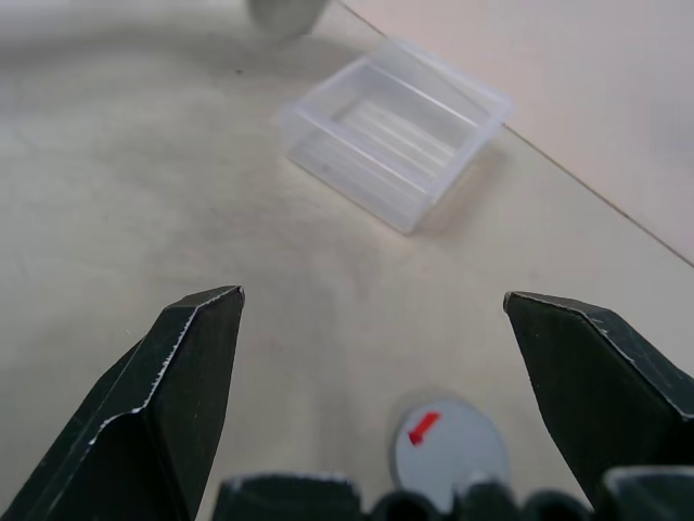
Looking through the camera, the lid located at x=449, y=453 is about 17.9cm away.
The distance from point x=409, y=200 to the lid located at x=449, y=453 is 13.7cm.
In this image, the depth of point x=305, y=389 is roughly 18.7cm.
Point x=305, y=389 lies at a distance from point x=489, y=111 of about 25.1cm.
Point x=551, y=156 has a depth from the camera of 31.3cm.
